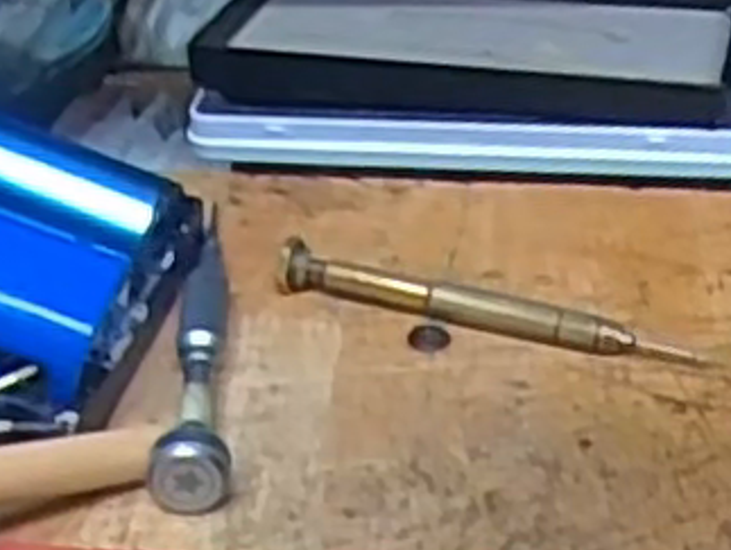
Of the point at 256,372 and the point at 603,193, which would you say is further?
the point at 603,193

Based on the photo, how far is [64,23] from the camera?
743 mm

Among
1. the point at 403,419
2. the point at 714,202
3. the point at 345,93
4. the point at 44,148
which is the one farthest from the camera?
the point at 345,93

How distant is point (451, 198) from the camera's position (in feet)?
1.37

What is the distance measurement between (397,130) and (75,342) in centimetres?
16.4

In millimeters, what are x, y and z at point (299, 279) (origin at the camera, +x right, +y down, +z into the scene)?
(-17, 1, 374)

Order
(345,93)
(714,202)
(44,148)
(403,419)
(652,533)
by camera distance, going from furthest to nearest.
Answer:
(345,93) → (714,202) → (44,148) → (403,419) → (652,533)

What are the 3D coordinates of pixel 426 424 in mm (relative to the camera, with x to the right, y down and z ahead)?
(14, 34, 330)

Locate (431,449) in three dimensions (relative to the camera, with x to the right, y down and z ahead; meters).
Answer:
(0.015, 0.039, 0.322)

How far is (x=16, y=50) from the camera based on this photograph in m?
0.72

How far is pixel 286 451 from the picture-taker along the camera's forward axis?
325 millimetres

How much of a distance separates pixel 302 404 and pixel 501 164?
0.453ft

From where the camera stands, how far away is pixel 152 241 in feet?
1.19

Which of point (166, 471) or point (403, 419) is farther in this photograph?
point (403, 419)

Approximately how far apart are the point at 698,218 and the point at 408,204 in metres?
0.08

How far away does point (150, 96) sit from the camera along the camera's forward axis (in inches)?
25.81

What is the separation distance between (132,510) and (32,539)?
2.1 cm

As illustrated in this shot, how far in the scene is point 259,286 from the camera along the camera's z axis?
379mm

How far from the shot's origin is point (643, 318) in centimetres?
36.5

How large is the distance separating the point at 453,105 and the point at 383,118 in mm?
22

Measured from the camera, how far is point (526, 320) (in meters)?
0.36

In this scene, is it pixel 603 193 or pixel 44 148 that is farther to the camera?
pixel 603 193

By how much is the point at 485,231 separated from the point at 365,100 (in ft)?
0.25
